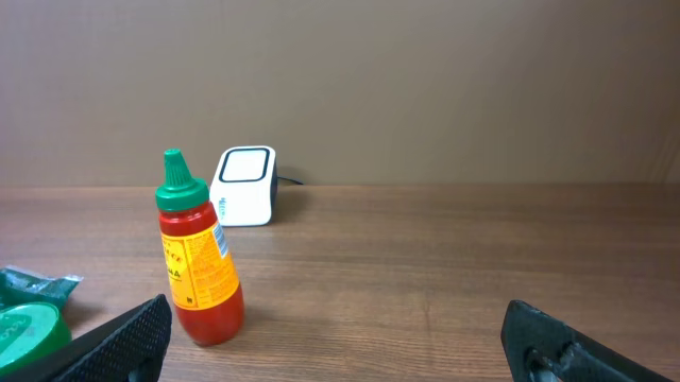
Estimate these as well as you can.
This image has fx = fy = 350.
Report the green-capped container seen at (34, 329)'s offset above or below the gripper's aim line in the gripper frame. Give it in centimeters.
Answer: down: 11.6
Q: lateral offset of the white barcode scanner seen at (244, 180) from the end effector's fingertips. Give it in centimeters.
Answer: left: 14.0
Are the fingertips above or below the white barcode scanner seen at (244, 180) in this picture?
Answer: below
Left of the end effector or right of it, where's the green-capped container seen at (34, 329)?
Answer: left
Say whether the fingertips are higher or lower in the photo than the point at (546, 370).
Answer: higher
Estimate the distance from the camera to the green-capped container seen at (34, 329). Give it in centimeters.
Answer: 23.7
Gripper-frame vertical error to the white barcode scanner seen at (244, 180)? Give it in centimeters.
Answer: down: 13.0
